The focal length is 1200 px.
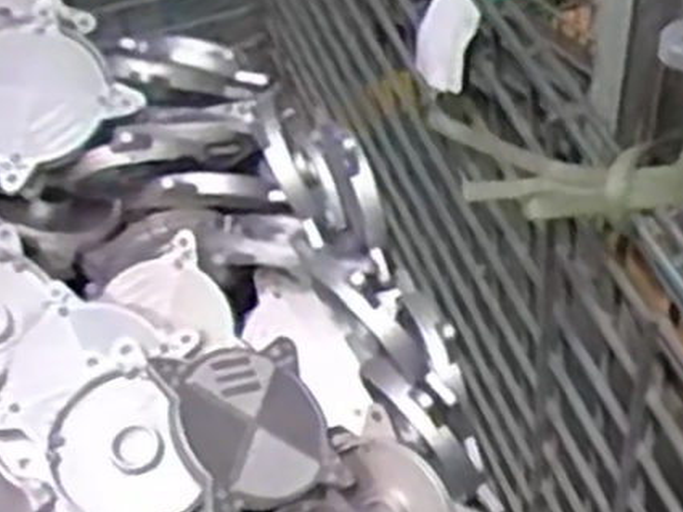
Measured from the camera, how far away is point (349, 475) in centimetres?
100.6

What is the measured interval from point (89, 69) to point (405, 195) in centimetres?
32.6

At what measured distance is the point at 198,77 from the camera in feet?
3.908

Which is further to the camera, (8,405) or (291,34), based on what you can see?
(291,34)

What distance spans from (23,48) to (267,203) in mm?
255

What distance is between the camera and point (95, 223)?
1.153m

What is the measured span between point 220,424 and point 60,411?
5.71 inches

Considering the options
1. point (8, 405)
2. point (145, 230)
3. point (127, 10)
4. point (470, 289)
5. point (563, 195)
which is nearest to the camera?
point (563, 195)

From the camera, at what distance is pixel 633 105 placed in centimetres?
56.8

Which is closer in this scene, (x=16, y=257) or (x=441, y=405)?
(x=441, y=405)

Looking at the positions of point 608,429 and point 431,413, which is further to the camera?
point 431,413

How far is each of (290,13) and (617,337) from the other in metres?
0.798

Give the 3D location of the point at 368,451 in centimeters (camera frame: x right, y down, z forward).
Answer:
(2.3, 16.6, 101.4)

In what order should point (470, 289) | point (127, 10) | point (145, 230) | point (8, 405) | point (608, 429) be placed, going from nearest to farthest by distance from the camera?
point (608, 429) < point (470, 289) < point (8, 405) < point (145, 230) < point (127, 10)

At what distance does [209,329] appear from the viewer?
1047 mm

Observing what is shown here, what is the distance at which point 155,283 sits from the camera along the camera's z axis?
105.0cm

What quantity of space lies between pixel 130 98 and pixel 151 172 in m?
0.070

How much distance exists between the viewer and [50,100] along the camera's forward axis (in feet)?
3.584

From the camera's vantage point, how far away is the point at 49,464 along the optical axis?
0.959m

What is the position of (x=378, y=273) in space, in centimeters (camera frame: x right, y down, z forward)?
(3.3, 1.6, 107.3)

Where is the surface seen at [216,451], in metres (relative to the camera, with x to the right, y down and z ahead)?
(-0.099, 0.155, 0.954)

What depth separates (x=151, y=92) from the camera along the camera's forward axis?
3.791 ft

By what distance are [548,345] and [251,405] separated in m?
0.357
